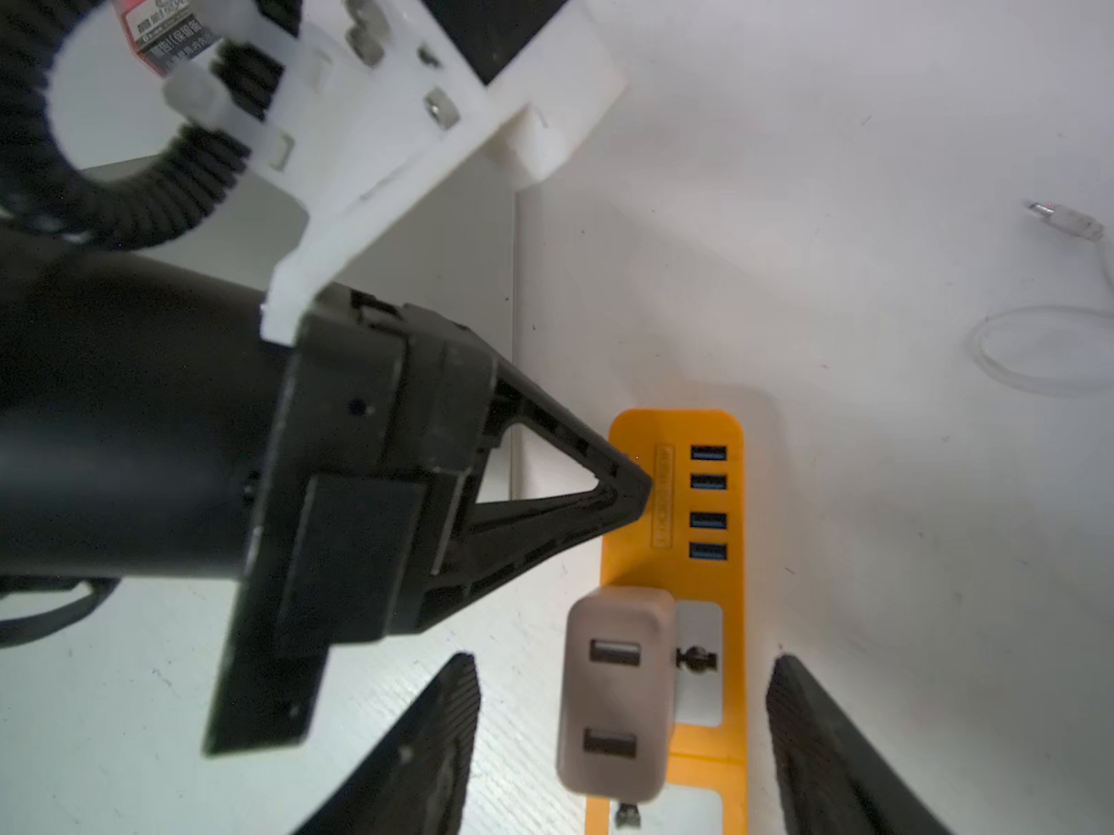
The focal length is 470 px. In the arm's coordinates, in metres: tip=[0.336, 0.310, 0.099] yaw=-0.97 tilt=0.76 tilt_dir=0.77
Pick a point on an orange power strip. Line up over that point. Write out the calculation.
Orange power strip: at (629, 563)
Going straight down, the gripper lands at: (633, 649)
Offset right in the picture ≈ -0.003 m
Offset up in the picture ≈ 0.022 m
Picture right, in the arm's axes = (cos(yaw), sin(yaw)) = (cos(-0.97), sin(-0.97)) = (0.565, -0.825)
Picture up, in the arm's axes = (-sin(yaw), cos(yaw)) = (0.825, 0.565)
Move = offset right * picture right + offset up * picture up = -0.003 * (0.565, -0.825) + 0.022 * (0.825, 0.565) = (0.016, 0.015) m
Goal = tip + move = (0.336, 0.310) + (0.016, 0.015) = (0.352, 0.325) m
Length of the move = sqrt(0.016^2 + 0.015^2) = 0.022 m
Lined up before the move (within 0.02 m)? 0.022 >= 0.02, so no
